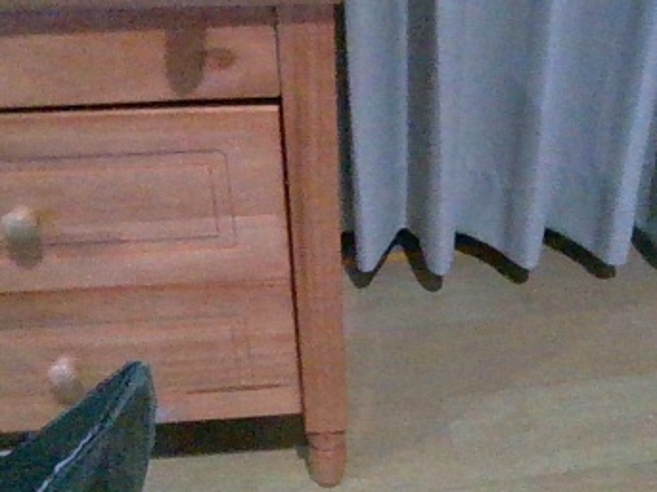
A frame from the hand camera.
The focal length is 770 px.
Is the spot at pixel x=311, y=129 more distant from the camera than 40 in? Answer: No
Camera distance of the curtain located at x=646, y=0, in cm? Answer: 78.8 cm
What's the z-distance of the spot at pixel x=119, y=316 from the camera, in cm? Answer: 61.2 cm
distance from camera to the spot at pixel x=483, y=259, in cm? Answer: 110.5 cm
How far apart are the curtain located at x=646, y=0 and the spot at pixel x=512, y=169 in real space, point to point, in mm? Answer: 236 mm
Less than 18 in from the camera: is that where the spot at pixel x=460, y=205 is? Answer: No
